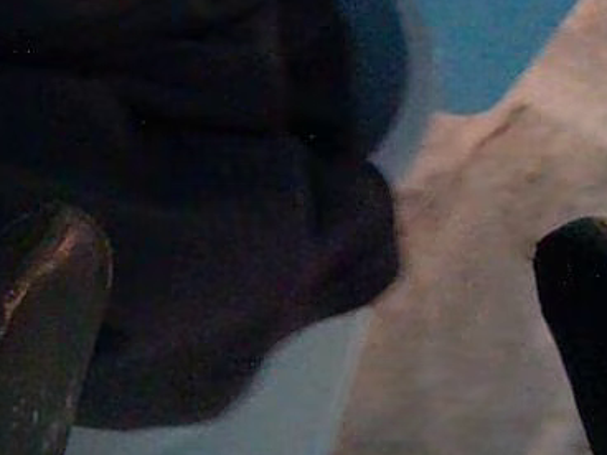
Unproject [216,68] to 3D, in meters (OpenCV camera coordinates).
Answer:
(-0.027, -0.050, 0.207)

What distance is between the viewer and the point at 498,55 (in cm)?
44.5

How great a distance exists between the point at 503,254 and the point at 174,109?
2.854ft

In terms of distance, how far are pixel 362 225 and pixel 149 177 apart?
7.1 cm

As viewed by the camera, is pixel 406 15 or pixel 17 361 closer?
pixel 17 361

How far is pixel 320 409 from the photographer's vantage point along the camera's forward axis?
0.500 meters

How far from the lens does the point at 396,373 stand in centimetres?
85.5

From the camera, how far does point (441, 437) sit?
2.692ft

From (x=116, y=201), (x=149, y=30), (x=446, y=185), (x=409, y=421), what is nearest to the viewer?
(x=116, y=201)

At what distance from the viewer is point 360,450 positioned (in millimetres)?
791

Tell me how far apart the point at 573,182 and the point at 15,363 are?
114.9 cm

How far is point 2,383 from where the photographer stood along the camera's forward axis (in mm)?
63

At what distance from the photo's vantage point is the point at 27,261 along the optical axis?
0.243 feet

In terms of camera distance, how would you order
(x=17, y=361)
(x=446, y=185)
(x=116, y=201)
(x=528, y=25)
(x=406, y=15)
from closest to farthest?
(x=17, y=361), (x=116, y=201), (x=406, y=15), (x=528, y=25), (x=446, y=185)

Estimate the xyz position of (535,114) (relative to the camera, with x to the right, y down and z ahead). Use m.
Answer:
(0.414, -0.202, 1.188)

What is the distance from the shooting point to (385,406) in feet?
2.713

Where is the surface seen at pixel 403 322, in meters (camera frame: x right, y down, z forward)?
(0.134, 0.128, 0.899)

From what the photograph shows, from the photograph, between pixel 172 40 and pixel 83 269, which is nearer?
pixel 83 269

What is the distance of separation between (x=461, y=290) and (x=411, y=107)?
706 millimetres

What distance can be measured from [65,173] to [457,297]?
82.8 centimetres

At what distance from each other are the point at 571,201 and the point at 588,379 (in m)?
1.068

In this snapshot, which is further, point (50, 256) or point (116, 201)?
point (116, 201)

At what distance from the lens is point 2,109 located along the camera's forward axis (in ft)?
0.534
